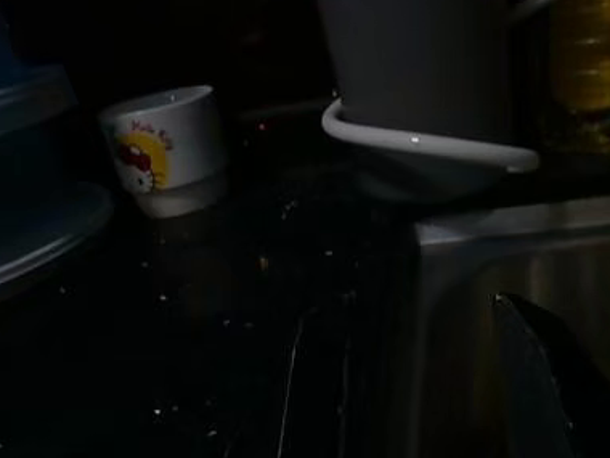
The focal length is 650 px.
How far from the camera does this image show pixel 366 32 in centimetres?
38.5

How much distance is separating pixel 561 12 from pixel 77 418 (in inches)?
14.64

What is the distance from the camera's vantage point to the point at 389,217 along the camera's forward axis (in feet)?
1.338

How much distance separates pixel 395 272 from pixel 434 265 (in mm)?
45

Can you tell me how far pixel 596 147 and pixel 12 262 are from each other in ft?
1.290

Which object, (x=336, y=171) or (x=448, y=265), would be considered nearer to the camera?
(x=448, y=265)

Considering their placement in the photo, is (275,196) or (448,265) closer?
(448,265)

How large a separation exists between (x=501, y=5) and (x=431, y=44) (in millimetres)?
54

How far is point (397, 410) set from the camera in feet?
0.861

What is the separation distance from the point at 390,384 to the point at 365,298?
56 mm

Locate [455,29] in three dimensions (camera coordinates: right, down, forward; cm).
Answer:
(8.8, -11.8, 37.1)

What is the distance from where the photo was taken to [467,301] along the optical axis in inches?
14.65

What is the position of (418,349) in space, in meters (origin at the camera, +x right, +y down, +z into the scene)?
(0.056, 0.059, 0.316)

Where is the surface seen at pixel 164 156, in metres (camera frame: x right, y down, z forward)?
(-0.100, -0.053, 0.473)

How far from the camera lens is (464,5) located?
1.203 feet

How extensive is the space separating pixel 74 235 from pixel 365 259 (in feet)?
0.686

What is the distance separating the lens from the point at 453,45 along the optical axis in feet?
1.229

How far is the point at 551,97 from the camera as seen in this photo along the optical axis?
0.443m

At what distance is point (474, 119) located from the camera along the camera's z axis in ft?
1.288

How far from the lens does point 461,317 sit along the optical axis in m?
0.367
